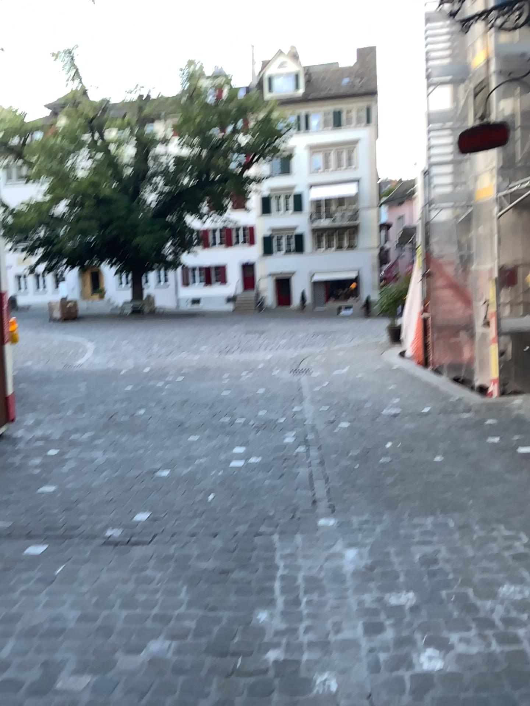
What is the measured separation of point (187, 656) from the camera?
211cm

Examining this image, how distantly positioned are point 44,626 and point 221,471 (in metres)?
1.90

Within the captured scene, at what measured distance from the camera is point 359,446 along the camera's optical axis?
473 centimetres

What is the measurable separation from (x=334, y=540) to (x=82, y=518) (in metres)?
1.49

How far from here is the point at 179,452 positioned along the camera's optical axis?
4.52 metres

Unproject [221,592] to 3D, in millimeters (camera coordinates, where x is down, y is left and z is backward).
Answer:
(1072, 186, -2535)

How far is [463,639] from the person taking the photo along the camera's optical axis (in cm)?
213

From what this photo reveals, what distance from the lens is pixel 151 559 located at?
2883mm

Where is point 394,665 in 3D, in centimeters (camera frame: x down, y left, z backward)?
(110, -45, -202)

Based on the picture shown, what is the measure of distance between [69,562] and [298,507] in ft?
4.33

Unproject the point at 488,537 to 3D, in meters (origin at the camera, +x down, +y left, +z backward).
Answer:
(0.97, -1.13, -2.96)

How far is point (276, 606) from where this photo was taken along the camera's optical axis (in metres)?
2.40

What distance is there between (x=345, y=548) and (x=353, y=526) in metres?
0.29

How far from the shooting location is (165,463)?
4.29 m

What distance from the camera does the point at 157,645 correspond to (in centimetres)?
217

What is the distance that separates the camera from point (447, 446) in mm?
4703
